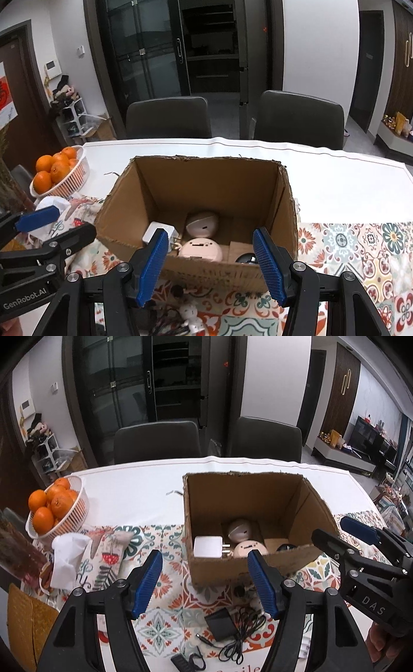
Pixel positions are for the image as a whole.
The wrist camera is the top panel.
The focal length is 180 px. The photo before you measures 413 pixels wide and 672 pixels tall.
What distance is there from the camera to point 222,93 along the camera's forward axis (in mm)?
3102

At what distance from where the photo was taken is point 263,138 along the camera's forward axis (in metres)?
0.701

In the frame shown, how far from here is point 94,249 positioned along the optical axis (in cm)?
30.5

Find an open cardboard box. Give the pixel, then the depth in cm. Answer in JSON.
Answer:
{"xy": [207, 182], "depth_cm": 28.3}

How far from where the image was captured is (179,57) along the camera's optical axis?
3.953ft

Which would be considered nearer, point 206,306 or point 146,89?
point 206,306

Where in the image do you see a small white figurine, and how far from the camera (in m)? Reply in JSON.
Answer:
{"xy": [191, 316], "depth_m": 0.192}

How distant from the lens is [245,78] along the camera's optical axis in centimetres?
136.7

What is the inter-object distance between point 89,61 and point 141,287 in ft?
6.088

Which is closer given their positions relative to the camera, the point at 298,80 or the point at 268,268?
the point at 268,268

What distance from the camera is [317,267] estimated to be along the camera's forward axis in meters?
0.237

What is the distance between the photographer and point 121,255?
199 mm

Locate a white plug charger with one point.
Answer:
(152, 232)

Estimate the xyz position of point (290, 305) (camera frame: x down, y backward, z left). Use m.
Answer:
(0.054, -0.051, -0.034)

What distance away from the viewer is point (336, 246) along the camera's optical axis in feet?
0.845

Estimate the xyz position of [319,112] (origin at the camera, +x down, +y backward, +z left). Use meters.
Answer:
(-0.229, -0.592, -0.443)

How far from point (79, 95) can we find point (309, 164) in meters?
2.019

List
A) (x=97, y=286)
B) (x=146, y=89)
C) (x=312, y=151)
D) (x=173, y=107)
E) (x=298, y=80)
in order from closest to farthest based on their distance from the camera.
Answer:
(x=97, y=286)
(x=312, y=151)
(x=173, y=107)
(x=298, y=80)
(x=146, y=89)

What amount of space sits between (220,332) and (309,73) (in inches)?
54.87

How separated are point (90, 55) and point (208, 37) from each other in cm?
224.9
